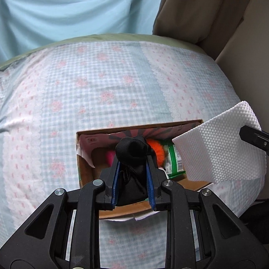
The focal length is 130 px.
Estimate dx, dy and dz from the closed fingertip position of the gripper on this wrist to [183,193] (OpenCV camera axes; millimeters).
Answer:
(31, 10, -65)

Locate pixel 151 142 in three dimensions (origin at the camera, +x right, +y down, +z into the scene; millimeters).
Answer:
(41, 19, 307)

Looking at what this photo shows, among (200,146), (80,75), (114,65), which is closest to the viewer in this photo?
(200,146)

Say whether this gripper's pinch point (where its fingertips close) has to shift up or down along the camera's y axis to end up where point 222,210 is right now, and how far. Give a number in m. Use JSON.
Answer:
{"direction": "down", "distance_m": 0.017}

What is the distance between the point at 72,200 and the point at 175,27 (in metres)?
0.91

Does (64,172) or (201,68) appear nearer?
(64,172)

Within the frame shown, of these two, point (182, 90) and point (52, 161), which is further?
point (182, 90)

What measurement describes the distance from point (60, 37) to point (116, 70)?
0.64m

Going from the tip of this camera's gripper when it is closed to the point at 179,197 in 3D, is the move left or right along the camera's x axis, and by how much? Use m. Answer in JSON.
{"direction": "right", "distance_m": 0.027}

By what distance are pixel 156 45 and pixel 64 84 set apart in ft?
1.59

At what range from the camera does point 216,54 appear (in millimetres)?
713

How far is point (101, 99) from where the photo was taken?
382 mm

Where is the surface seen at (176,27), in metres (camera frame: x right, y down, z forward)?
(0.268, -0.668, 0.556)

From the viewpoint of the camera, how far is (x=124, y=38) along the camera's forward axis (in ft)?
1.72

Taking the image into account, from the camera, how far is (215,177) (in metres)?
0.14

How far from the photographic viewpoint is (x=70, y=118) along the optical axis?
1.124ft

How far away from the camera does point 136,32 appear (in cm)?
73.4

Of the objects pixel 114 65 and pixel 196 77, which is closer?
pixel 114 65

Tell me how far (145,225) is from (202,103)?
0.48 meters

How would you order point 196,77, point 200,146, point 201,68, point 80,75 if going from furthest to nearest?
point 201,68
point 196,77
point 80,75
point 200,146

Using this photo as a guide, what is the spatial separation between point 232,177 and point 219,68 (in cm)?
79.5

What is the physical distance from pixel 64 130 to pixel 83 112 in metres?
0.08

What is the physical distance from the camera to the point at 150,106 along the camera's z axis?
0.41 metres

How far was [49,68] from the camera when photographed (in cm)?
38.8

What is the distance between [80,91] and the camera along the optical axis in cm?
37.8

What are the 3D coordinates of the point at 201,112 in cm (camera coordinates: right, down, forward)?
(26.3, -8.1, 44.5)

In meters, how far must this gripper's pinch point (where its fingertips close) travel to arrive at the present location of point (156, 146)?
0.17
